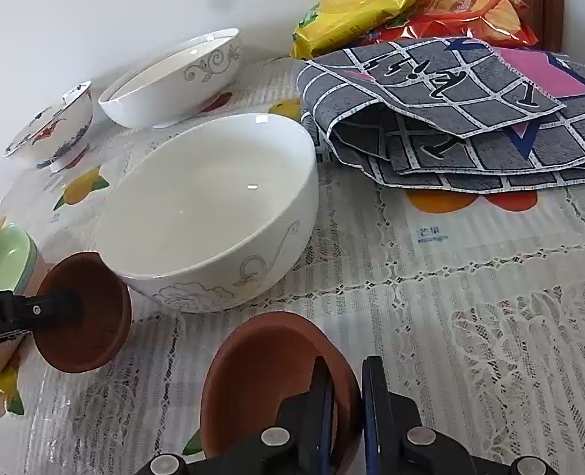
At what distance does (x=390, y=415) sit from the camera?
78 millimetres

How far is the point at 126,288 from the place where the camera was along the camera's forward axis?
7.40 inches

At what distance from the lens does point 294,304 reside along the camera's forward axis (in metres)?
0.181

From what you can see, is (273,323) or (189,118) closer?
(273,323)

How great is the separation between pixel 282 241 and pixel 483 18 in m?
0.318

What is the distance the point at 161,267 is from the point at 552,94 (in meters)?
0.290

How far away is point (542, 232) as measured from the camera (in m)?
0.163

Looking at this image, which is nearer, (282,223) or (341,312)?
(282,223)

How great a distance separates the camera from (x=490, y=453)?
103 millimetres

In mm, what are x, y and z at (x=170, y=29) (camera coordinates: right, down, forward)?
(-200, -324, 468)

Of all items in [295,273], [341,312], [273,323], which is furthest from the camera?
[295,273]

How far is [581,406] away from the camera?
99 millimetres

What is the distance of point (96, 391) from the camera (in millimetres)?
179

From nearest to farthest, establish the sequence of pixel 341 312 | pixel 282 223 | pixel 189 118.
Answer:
pixel 282 223 → pixel 341 312 → pixel 189 118

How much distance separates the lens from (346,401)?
9.3cm

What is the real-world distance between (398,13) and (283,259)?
0.311m

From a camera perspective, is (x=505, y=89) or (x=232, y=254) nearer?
(x=232, y=254)

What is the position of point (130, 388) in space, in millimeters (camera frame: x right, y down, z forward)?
(-94, 80, 174)

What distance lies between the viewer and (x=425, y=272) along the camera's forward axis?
17.0 cm

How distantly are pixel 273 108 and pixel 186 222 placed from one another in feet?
0.536

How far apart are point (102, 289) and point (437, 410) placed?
0.192 metres

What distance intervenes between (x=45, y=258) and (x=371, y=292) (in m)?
0.320

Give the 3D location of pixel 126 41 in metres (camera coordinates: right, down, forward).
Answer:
(-0.279, -0.320, 0.474)
